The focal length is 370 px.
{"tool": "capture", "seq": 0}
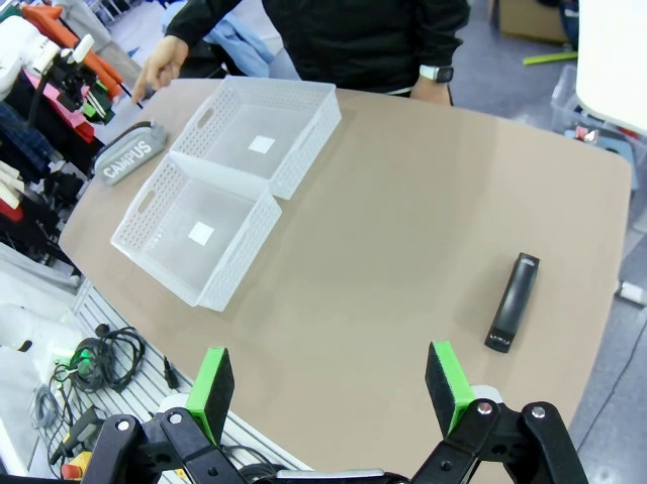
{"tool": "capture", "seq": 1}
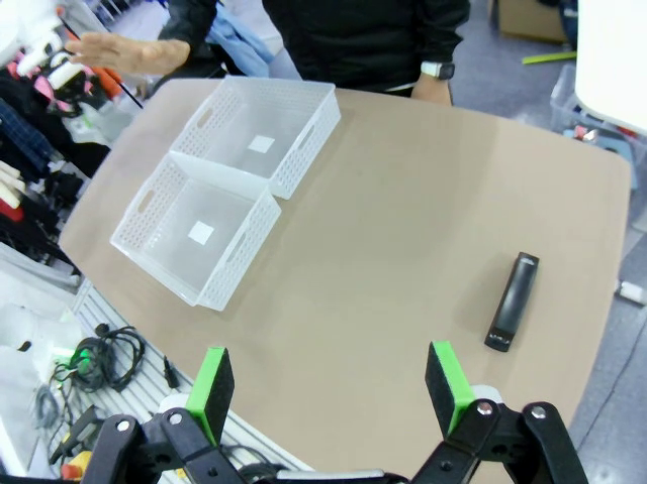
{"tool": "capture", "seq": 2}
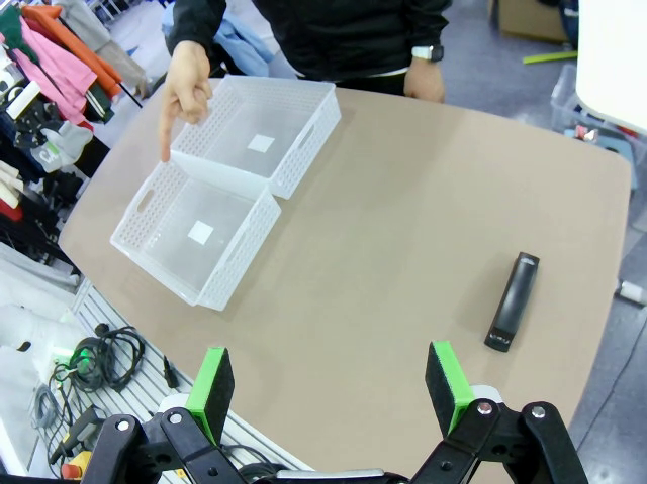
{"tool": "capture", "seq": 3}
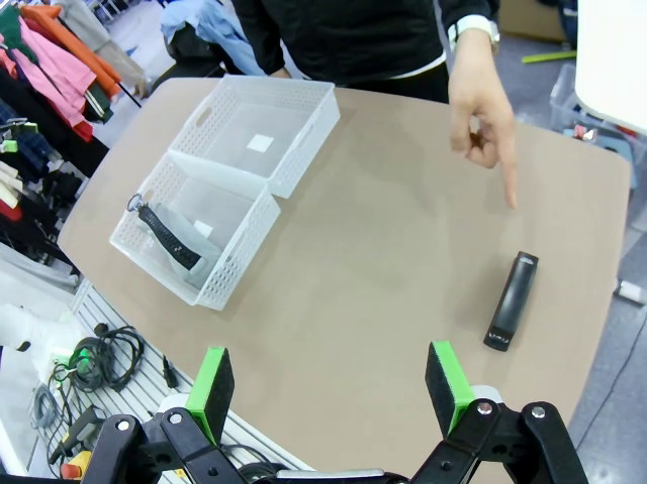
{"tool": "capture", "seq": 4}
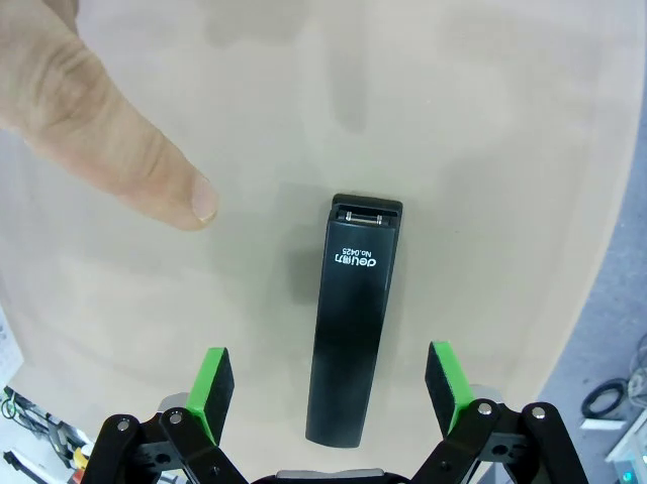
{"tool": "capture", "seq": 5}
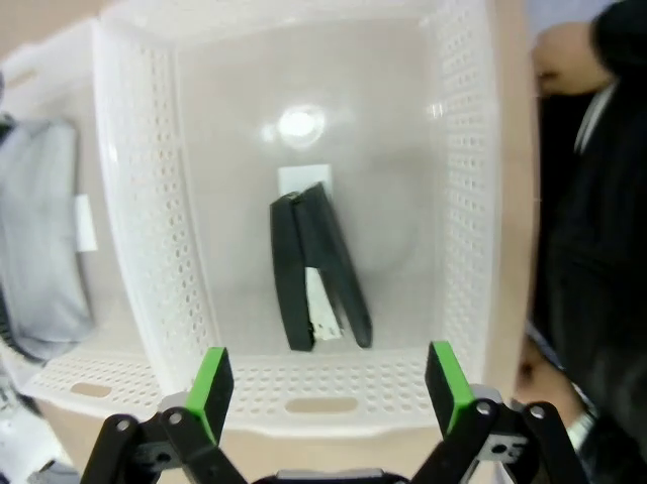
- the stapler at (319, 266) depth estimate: 23.8 cm
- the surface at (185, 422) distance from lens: 9.5 cm
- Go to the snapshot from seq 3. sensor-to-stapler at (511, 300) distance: 37.6 cm
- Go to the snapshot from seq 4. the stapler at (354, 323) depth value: 14.7 cm
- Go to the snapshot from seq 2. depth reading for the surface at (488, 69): 175.2 cm
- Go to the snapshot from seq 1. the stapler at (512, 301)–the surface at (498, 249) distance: 10.0 cm
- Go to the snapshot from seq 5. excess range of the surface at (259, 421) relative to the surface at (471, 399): 13.0 cm
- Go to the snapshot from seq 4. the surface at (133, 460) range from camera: 9.3 cm
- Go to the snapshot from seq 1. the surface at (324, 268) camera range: 53.5 cm
